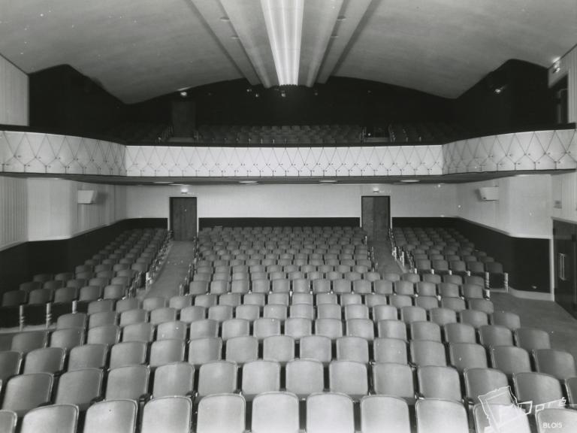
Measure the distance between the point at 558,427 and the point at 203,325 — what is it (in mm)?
4598

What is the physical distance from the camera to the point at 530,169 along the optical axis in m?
9.52

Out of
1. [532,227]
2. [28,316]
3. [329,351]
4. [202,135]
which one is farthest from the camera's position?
[202,135]

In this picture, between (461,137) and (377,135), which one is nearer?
(461,137)

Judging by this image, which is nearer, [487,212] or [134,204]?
[487,212]

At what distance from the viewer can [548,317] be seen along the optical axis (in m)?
9.27

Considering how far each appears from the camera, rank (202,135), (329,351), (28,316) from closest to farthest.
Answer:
(329,351), (28,316), (202,135)

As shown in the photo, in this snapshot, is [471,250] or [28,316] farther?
[471,250]

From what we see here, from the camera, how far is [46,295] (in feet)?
28.8

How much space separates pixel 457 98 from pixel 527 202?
282 inches

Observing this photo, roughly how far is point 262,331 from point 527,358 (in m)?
3.70

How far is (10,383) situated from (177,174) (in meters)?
9.16

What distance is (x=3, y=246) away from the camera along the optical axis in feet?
31.0

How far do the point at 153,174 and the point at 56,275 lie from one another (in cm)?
442

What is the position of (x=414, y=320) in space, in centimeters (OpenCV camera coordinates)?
(211, 174, 680)

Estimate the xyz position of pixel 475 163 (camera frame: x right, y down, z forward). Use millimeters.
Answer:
(4995, -1417, 10875)

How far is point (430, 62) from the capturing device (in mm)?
13805

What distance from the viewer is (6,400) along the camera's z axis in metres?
4.51

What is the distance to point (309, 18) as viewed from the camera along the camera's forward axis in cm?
1139

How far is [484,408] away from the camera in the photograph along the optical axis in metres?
4.01

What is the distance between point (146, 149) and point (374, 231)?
376 inches

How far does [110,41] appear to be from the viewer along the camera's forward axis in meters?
11.5

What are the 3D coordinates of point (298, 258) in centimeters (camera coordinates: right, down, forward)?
(28, 115, 1105)
